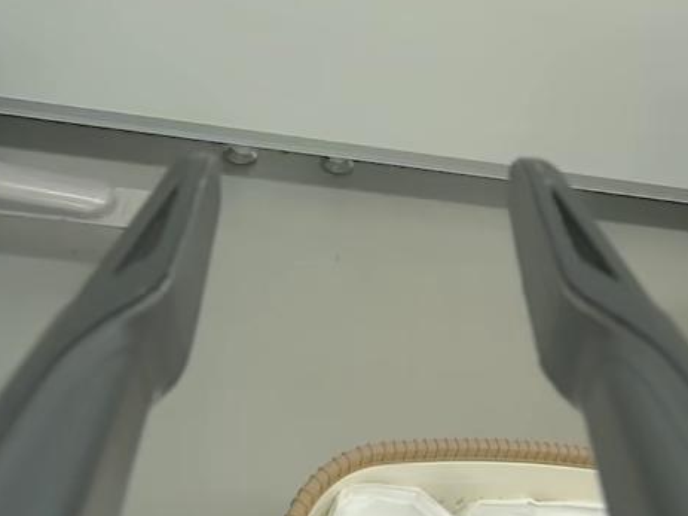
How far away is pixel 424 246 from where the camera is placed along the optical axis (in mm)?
779

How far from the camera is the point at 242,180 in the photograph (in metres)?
0.786

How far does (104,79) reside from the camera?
26.38 inches

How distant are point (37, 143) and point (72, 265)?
17.1cm

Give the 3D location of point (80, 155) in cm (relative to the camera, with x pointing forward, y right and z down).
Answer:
(76.4, -27.9, -11.0)

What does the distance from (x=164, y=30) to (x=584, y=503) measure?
0.502m

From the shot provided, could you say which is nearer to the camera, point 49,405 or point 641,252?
point 49,405

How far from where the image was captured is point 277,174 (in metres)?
0.809

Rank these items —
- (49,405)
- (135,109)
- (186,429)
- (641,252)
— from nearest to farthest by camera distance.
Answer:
1. (49,405)
2. (186,429)
3. (135,109)
4. (641,252)

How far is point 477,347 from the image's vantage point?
702mm

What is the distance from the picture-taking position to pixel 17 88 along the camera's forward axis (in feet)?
2.201

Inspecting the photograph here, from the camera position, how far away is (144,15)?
2.041ft

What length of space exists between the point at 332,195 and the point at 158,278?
0.726 metres

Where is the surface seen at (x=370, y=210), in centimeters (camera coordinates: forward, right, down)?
(80.3, 3.2, -5.4)

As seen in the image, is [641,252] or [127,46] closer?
[127,46]

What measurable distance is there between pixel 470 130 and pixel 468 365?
0.234 meters

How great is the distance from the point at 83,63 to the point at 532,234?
0.643m

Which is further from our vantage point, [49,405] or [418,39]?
[418,39]

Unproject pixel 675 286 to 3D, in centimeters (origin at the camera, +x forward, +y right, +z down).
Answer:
(81.6, 37.1, 3.0)

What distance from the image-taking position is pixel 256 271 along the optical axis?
2.331 ft

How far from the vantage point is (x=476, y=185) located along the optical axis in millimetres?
868

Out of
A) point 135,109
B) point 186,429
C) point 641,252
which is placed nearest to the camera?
point 186,429

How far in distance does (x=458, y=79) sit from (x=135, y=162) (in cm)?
35.3
